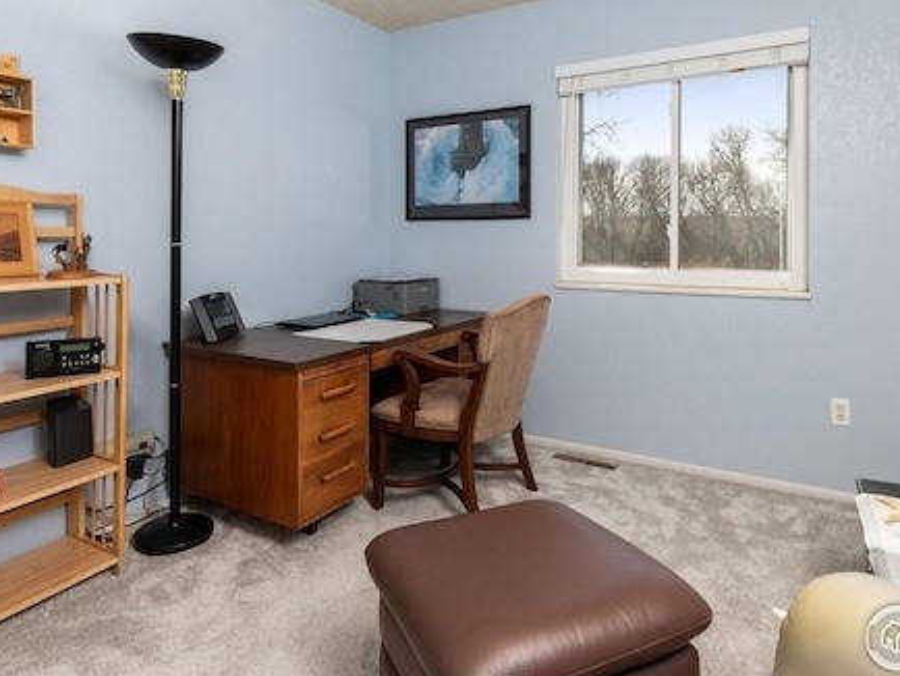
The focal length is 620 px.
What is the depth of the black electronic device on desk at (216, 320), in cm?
251.7
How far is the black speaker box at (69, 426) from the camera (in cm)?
201.4
